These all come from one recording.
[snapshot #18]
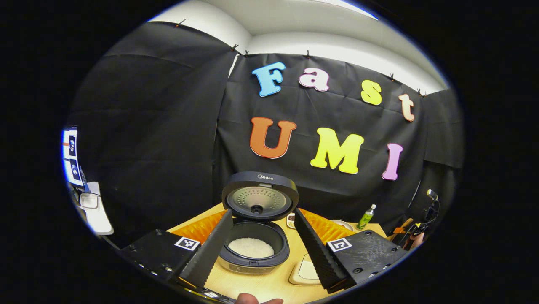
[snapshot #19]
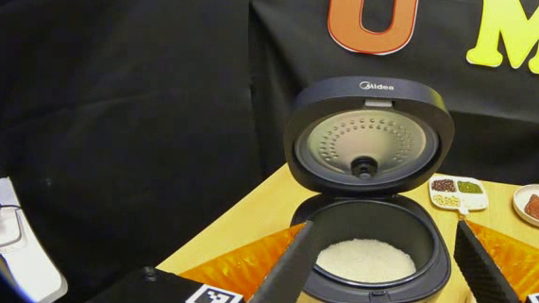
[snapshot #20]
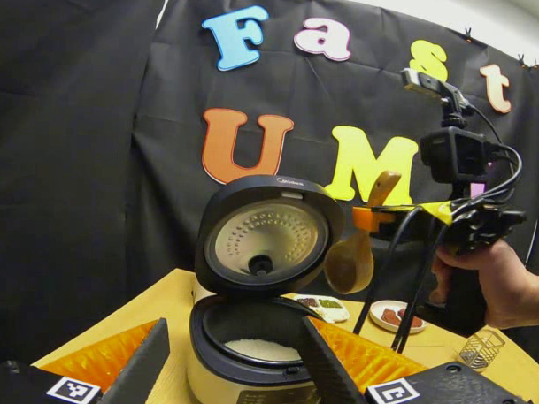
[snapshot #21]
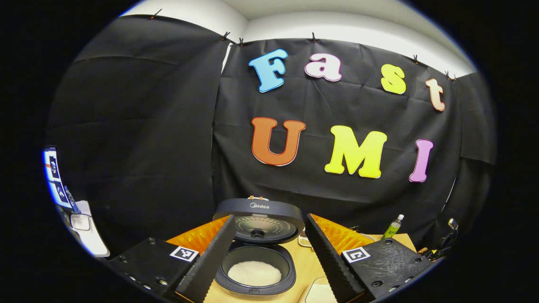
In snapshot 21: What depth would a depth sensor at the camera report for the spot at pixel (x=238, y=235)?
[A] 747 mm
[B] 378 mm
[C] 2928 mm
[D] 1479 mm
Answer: B
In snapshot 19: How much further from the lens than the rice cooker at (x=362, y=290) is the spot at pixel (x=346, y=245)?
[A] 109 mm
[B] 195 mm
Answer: B
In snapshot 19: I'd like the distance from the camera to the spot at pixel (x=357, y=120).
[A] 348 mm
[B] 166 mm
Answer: A
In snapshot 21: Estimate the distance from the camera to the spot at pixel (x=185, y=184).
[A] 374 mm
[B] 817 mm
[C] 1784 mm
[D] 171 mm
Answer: B
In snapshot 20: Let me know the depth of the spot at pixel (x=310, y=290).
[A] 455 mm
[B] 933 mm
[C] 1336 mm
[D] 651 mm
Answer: B
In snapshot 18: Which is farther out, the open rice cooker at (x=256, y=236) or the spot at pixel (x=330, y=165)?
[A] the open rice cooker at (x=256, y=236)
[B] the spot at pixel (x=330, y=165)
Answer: B
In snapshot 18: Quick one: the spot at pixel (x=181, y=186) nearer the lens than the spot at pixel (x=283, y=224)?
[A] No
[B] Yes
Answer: A
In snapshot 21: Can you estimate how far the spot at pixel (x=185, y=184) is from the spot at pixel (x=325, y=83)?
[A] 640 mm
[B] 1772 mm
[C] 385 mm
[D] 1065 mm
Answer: D
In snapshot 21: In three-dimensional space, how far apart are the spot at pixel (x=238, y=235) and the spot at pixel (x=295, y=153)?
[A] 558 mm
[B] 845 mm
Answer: A
